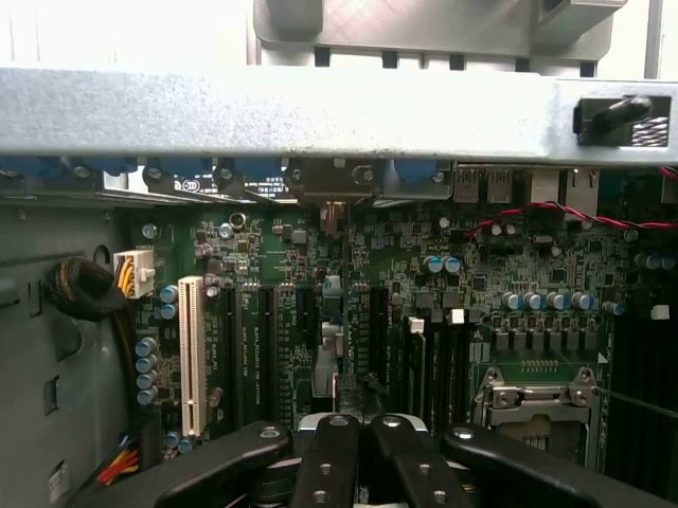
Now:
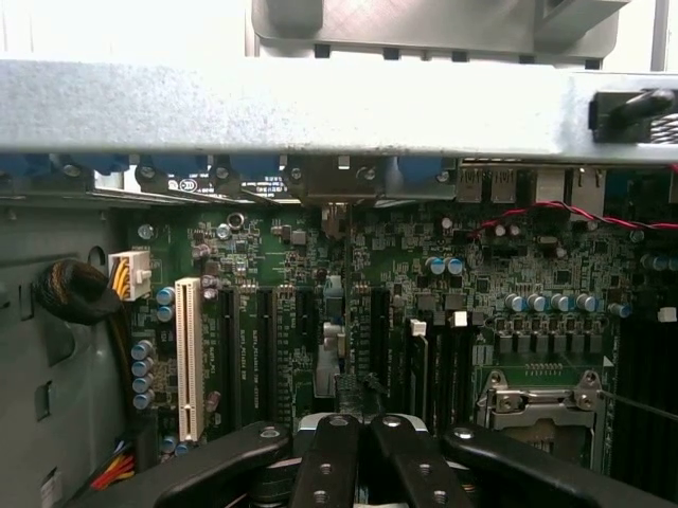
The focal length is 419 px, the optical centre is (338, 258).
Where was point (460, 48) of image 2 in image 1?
[457, 51]
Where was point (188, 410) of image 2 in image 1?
[190, 405]
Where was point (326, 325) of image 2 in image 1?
[325, 325]
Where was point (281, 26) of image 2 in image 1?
[282, 30]
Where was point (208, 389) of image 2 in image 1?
[210, 385]
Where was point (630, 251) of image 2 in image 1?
[625, 250]
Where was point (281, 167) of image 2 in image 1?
[283, 169]
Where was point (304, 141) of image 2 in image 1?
[305, 144]
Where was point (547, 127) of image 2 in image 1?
[533, 131]
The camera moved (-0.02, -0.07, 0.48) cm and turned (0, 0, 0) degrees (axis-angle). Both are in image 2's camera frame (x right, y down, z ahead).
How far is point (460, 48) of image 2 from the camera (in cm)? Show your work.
Match in image 1: (457, 51)
Lens distortion: small
Corrected for the turn = (457, 51) rotated by (0, 0, 0) degrees = (457, 51)
Disparity in x = 457 - 460 = -3 px, too small to triangulate
Estimated depth ~ 23.6 cm
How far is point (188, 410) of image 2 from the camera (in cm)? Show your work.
Match in image 1: (190, 405)
Lens distortion: small
Corrected for the turn = (190, 405) rotated by (0, 0, 0) degrees = (190, 405)
Disparity in y = 405 - 410 = -5 px, too small to triangulate
Estimated depth ~ 22.0 cm
